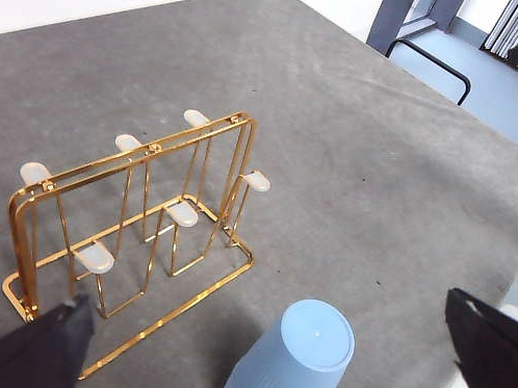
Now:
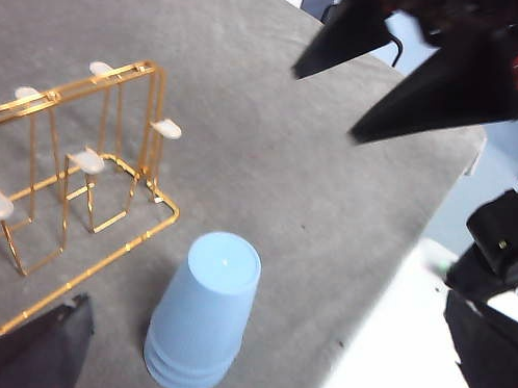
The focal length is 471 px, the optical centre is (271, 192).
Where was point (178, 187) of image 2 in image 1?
[253, 232]
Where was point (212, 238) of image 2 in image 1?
[305, 306]
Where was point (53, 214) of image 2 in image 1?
[135, 255]
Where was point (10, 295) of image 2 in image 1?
[91, 338]
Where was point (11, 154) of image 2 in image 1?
[97, 191]
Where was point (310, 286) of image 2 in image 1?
[386, 350]
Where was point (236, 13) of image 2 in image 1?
[311, 52]
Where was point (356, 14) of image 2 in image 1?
moved
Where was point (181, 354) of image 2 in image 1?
out of view
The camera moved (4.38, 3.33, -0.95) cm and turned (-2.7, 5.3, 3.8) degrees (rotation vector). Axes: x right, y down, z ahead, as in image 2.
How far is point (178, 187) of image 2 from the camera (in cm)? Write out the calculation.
Match in image 1: (253, 232)
Lens distortion: small
With the camera's turn undone = (253, 232) rotated by (2.7, -5.3, -3.8) degrees = (211, 212)
Shift in x = 211 − 178 = 33 px
Pixels from centre = 211 − 271 = -60 px
Depth = (focal length × move right − pixels from centre × move ahead) ÷ shift = (471 × 4.38 − (-60) × (-0.95)) ÷ 33 = (2062.98 − 57) ÷ 33 = 2005.98 ÷ 33 = 60.8 cm
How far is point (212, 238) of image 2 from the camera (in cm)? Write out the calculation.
Match in image 1: (305, 306)
Lens distortion: small
With the camera's turn undone = (305, 306) rotated by (2.7, -5.3, -3.8) degrees = (268, 281)
Shift in x = 268 − 212 = 56 px
Pixels from centre = 268 − 271 = -3 px
Depth = (focal length × move right − pixels from centre × move ahead) ÷ shift = (471 × 4.38 − (-3) × (-0.95)) ÷ 56 = (2062.98 − 2.85) ÷ 56 = 2060.13 ÷ 56 = 36.8 cm
